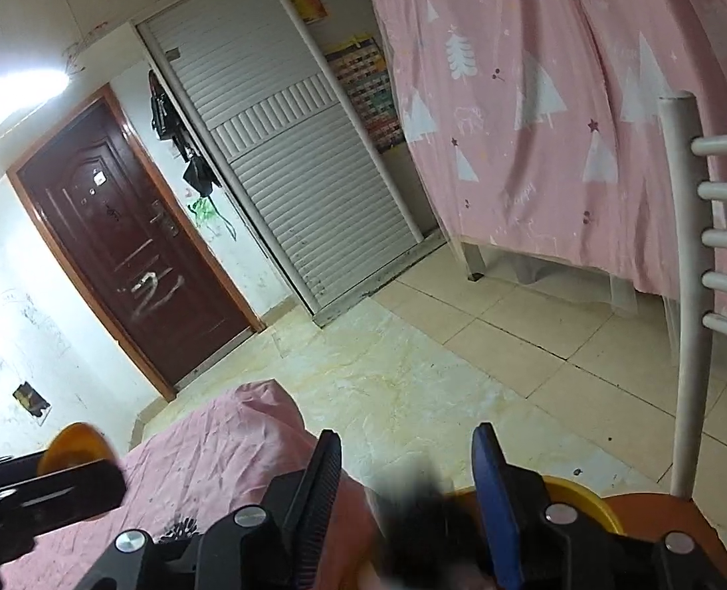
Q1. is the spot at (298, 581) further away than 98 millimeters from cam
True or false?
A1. false

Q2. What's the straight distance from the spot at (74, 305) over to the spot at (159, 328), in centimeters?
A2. 65.7 centimeters

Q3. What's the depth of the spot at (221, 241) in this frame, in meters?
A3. 2.567 meters

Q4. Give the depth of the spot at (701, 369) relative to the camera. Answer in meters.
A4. 0.264 meters

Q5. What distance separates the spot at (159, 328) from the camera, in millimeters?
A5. 2561 millimeters

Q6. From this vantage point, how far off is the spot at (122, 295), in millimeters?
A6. 2423 millimeters

